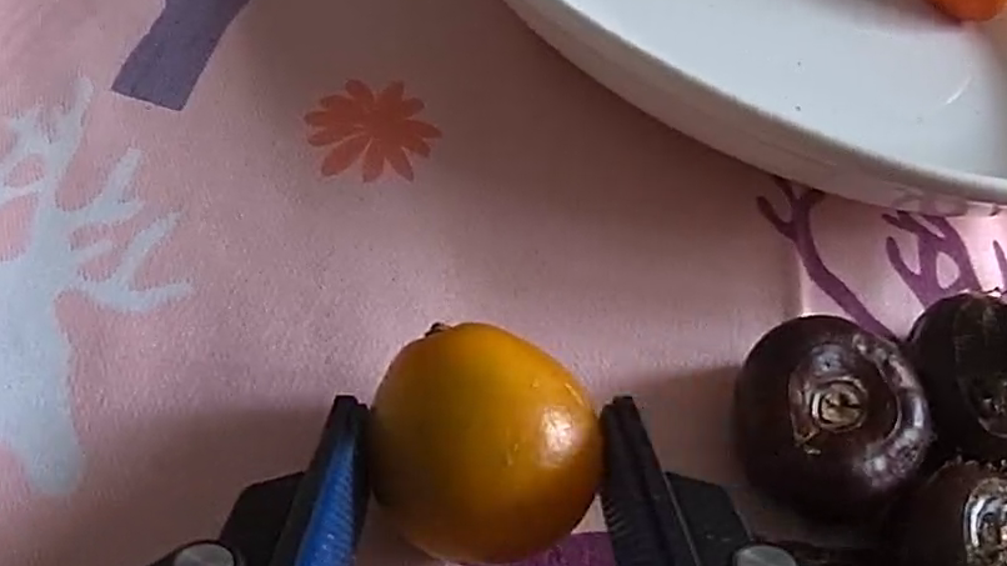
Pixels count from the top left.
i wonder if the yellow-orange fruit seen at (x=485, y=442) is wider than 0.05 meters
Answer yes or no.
No.
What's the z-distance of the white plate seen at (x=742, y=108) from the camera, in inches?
5.9
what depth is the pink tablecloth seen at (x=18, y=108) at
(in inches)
6.9
